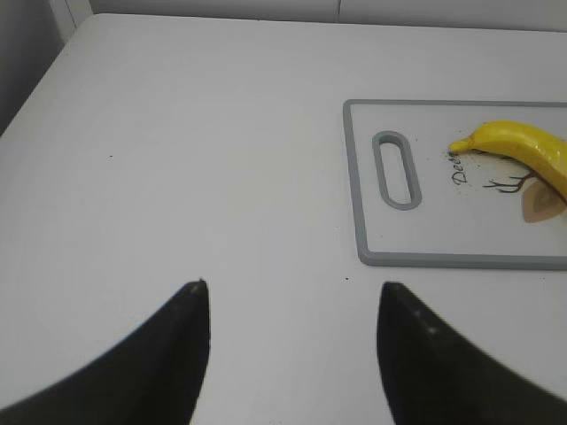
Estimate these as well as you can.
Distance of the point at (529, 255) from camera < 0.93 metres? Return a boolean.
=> True
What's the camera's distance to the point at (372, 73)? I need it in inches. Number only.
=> 22.4
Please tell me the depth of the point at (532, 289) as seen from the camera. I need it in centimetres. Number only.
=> 37.4
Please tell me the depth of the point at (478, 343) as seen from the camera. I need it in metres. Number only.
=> 0.343
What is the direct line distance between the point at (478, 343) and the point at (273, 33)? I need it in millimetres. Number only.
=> 488
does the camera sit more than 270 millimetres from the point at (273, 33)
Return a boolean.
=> True
